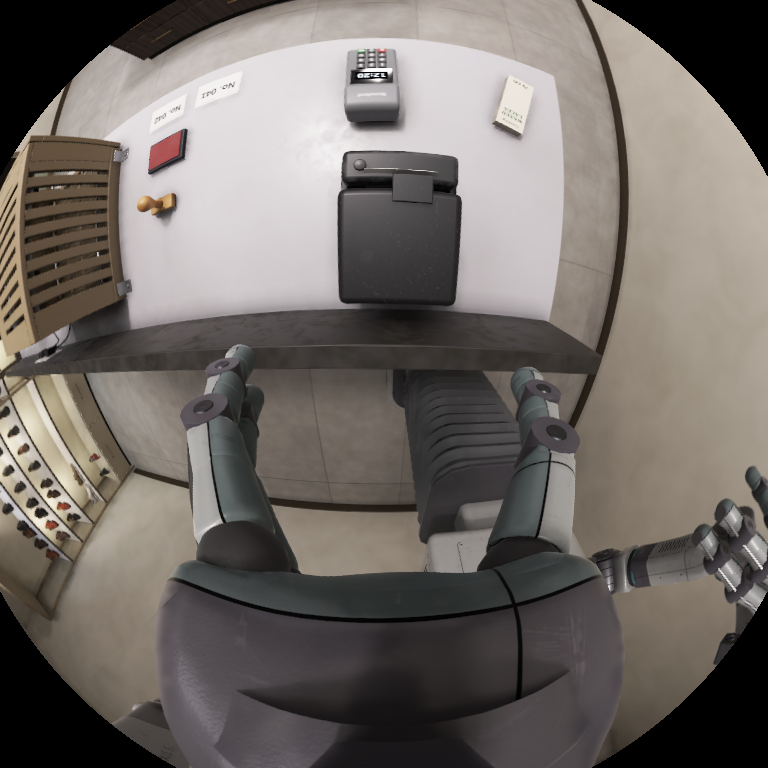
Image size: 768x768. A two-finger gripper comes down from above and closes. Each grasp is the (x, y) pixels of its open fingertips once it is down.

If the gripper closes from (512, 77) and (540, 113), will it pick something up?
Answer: No

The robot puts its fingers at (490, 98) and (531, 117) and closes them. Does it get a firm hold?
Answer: Yes

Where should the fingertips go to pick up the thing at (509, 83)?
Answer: [[493, 96], [529, 115]]

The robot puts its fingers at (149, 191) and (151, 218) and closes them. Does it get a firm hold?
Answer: Yes

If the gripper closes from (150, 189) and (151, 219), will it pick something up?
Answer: Yes

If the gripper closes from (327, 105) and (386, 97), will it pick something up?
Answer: No

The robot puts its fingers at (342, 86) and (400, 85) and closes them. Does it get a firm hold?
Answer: Yes

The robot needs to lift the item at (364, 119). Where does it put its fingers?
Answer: [[343, 84], [400, 82]]

